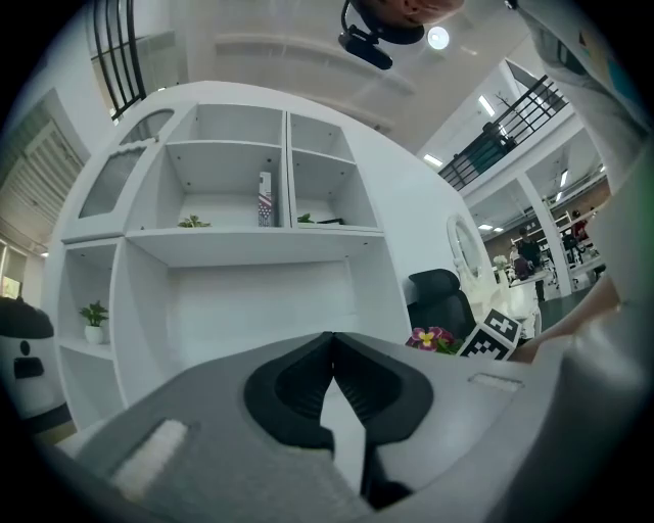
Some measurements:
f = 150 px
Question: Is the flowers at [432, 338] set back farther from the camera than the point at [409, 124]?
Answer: Nope.

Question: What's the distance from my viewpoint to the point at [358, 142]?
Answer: Around 42.9 inches.

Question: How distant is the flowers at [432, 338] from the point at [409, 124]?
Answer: Around 221.5 inches.

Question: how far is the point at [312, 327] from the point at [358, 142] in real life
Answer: Around 53.9 inches.

